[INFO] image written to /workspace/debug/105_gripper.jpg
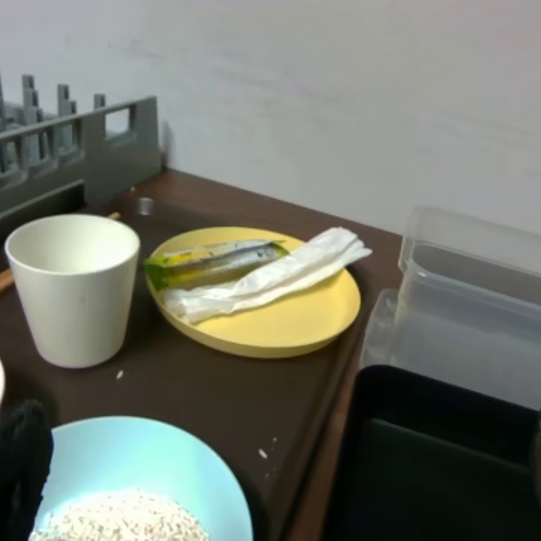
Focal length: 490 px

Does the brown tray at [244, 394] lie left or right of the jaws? Left.
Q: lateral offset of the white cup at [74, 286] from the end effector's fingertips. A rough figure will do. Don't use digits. Left by twelve centimetres.
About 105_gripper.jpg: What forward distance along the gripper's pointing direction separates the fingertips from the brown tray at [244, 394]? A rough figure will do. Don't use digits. Nineteen centimetres.
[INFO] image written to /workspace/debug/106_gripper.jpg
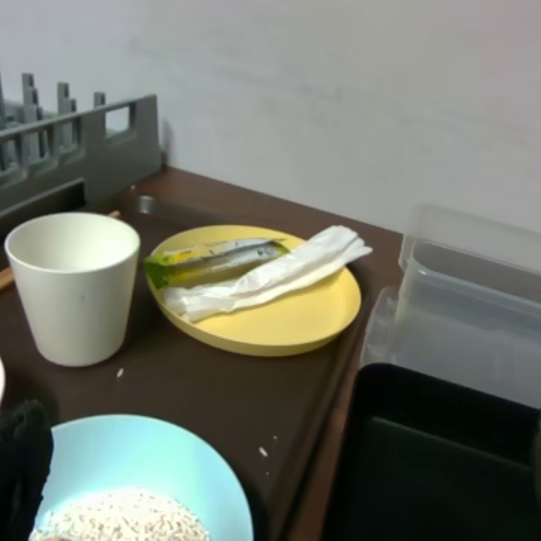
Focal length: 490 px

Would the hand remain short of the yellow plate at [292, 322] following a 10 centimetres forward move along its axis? Yes.
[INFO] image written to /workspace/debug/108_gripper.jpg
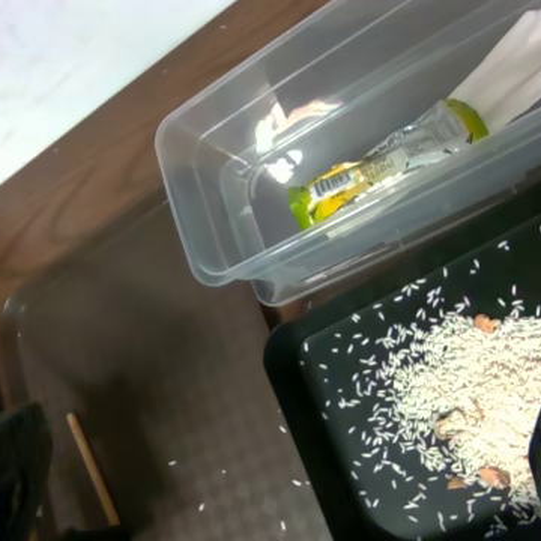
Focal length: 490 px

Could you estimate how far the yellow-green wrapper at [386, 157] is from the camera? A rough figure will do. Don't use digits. Thirty-two centimetres.
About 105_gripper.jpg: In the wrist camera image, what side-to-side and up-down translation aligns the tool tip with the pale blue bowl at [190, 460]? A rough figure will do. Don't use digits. Left by five centimetres, down by twelve centimetres.
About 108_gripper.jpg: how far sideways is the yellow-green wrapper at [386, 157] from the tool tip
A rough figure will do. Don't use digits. Right by seven centimetres.
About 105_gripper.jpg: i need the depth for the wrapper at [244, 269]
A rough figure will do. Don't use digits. Forty-three centimetres.
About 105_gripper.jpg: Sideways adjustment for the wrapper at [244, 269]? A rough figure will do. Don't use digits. Left by four centimetres.
